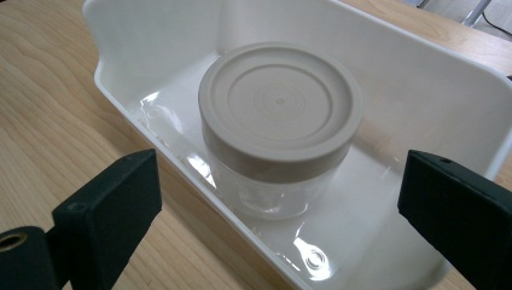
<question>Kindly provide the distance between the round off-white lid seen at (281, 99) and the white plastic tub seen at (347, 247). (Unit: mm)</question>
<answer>about 110 millimeters</answer>
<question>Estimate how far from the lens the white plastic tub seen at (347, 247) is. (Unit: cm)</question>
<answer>about 17.2 centimeters</answer>
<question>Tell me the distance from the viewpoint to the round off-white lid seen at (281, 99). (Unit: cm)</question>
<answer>about 13.1 centimeters</answer>
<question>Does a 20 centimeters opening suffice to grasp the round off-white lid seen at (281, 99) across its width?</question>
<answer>yes</answer>
